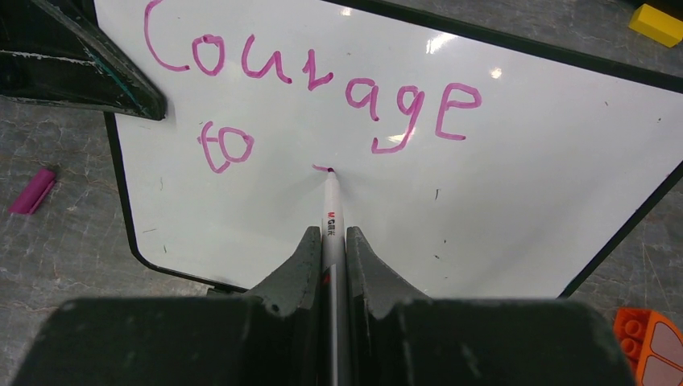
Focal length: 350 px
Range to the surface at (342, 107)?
about 17.6 centimeters
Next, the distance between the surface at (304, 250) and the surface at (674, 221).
about 39.3 centimeters
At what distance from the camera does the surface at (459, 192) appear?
about 19.4 centimeters
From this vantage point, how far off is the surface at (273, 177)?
about 20.3 centimeters
